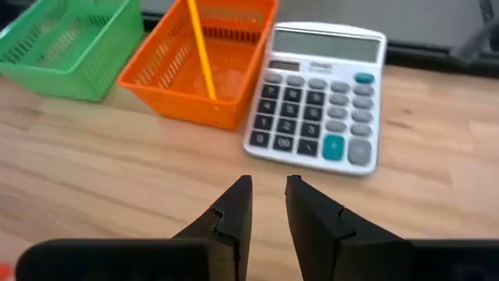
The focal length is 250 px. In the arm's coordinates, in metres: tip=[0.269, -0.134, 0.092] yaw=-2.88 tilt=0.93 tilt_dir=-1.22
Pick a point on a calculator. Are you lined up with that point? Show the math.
Calculator: pixel (313, 128)
Spot straight below the gripper: (277, 238)
Error right in the picture: about 0.038 m
Error up in the picture: about 0.090 m
Picture right, in the arm's axes = (cos(yaw), sin(yaw)) = (cos(-2.88), sin(-2.88)) = (-0.966, -0.259)
Picture up, in the arm's axes = (-sin(yaw), cos(yaw)) = (0.259, -0.966)
Move = error right * picture right + error up * picture up = 0.038 * (-0.966, -0.259) + 0.090 * (0.259, -0.966) = (-0.013, -0.097) m
Goal = tip + move = (0.269, -0.134) + (-0.013, -0.097) = (0.256, -0.231) m
Distance to move = sqrt((-0.013)^2 + (-0.097)^2) = 0.098 m
Lined up (within 0.02 m)? 0.098 >= 0.02, so no
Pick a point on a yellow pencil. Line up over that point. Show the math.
Yellow pencil: pixel (198, 23)
Spot straight below the gripper: (277, 238)
Error right in the picture: about -0.071 m
Error up in the picture: about 0.211 m
Picture right, in the arm's axes = (cos(yaw), sin(yaw)) = (cos(-2.88), sin(-2.88)) = (-0.966, -0.259)
Picture up, in the arm's axes = (-sin(yaw), cos(yaw)) = (0.259, -0.966)
Move = error right * picture right + error up * picture up = -0.071 * (-0.966, -0.259) + 0.211 * (0.259, -0.966) = (0.123, -0.185) m
Goal = tip + move = (0.269, -0.134) + (0.123, -0.185) = (0.392, -0.319) m
Distance to move = sqrt(0.123^2 + (-0.185)^2) = 0.222 m
Already lined up (within 0.02 m)? 0.222 >= 0.02, so no
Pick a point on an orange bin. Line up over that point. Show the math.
Orange bin: pixel (161, 75)
Spot straight below the gripper: (277, 238)
Error right in the picture: about -0.113 m
Error up in the picture: about 0.162 m
Picture right, in the arm's axes = (cos(yaw), sin(yaw)) = (cos(-2.88), sin(-2.88)) = (-0.966, -0.259)
Picture up, in the arm's axes = (-sin(yaw), cos(yaw)) = (0.259, -0.966)
Move = error right * picture right + error up * picture up = -0.113 * (-0.966, -0.259) + 0.162 * (0.259, -0.966) = (0.151, -0.127) m
Goal = tip + move = (0.269, -0.134) + (0.151, -0.127) = (0.420, -0.261) m
Distance to move = sqrt(0.151^2 + (-0.127)^2) = 0.197 m
Already lined up (within 0.02 m)? 0.197 >= 0.02, so no
